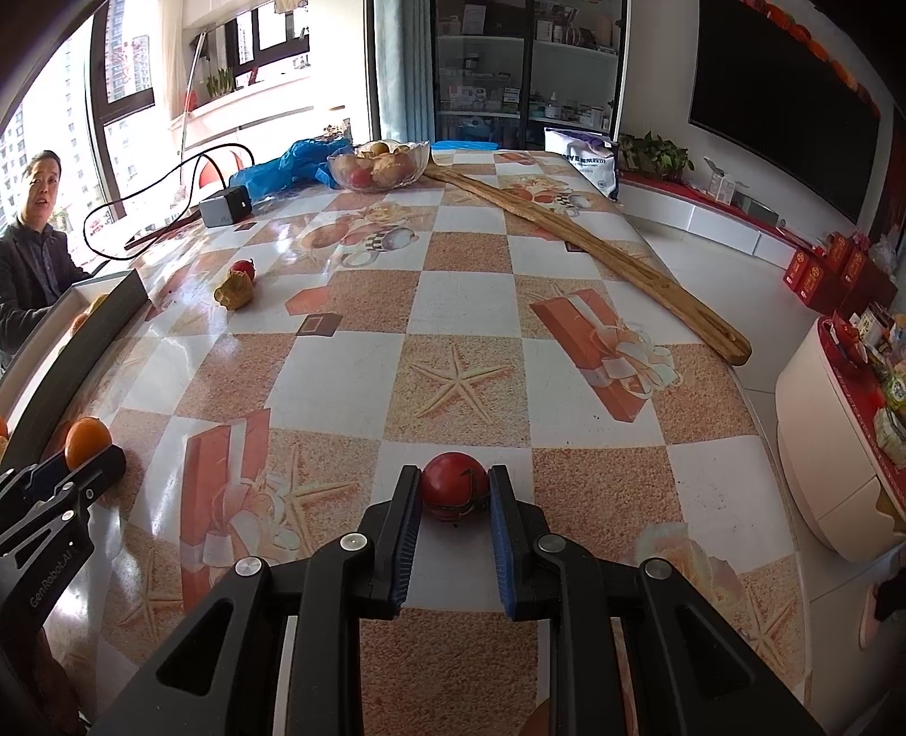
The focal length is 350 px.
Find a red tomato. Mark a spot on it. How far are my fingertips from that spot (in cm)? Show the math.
Where the fingertips would meet: pixel (459, 483), depth ≈ 12.9 cm
Red tomato: pixel (454, 479), depth ≈ 10.7 cm
Forward = object depth − fingertip depth = 10.7 − 12.9 = -2.2 cm
Right of the fingertips ≈ -0.2 cm
Down from the fingertips ≈ -0.8 cm
Distance = √(forward² + right² + down²) = √((-2.2)² + (-0.2)² + (-0.8)²) = 2.3 cm
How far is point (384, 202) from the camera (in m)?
0.318
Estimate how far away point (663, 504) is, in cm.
11.6
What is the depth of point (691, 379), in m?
0.157
